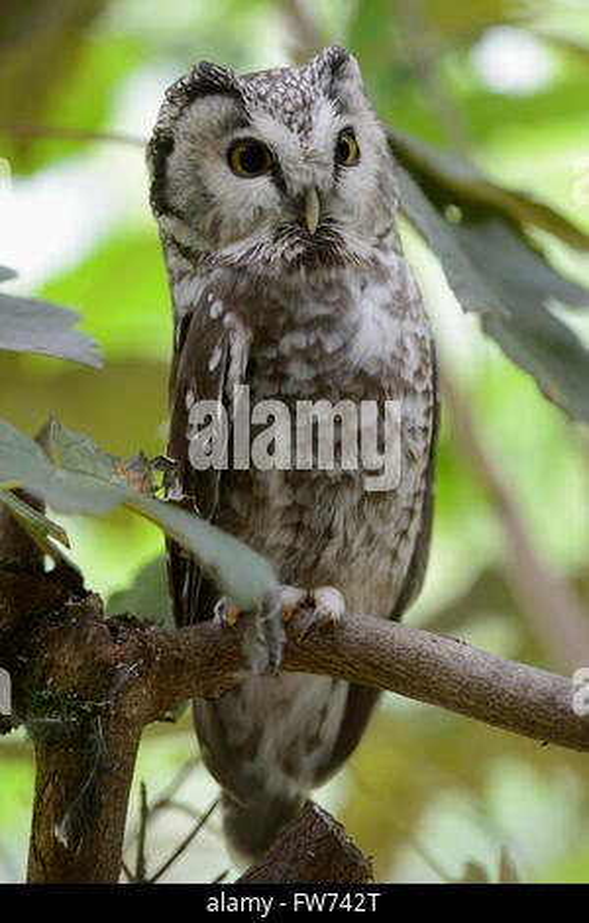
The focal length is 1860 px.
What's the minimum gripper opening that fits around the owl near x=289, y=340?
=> 82 mm
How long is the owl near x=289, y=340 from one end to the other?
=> 240 mm
